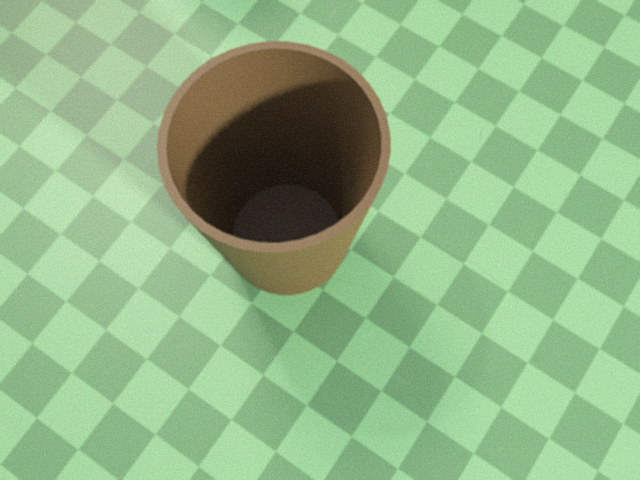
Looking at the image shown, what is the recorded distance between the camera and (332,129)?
0.920ft

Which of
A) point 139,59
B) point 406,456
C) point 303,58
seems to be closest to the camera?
point 303,58

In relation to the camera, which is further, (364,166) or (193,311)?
(193,311)

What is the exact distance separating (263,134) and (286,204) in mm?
43

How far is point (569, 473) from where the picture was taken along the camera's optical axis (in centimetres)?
29.4

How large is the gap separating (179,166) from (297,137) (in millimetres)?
61

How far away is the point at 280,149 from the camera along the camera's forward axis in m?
0.305

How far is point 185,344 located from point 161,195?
0.224ft

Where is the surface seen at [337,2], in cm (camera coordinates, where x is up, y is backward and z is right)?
(11.6, -36.6, 0.9)

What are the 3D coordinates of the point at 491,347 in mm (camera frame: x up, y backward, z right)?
(-44, -311, 71)

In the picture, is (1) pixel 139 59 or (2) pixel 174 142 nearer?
(2) pixel 174 142

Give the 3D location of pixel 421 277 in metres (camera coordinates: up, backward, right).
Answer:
(-0.016, -0.321, 0.043)

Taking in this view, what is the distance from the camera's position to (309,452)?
0.976 ft

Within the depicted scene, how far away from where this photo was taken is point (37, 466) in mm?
296

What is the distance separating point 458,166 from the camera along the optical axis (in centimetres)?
33.8

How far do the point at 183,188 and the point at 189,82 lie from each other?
0.114 feet

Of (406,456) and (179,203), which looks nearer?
(179,203)

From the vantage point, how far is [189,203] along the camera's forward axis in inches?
9.74

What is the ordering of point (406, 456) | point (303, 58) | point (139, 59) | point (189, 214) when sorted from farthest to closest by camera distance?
point (139, 59) > point (406, 456) > point (303, 58) > point (189, 214)

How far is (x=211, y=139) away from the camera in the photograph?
275 mm

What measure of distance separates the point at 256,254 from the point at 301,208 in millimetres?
97

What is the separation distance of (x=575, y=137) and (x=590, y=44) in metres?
0.051

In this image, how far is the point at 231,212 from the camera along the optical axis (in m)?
0.318
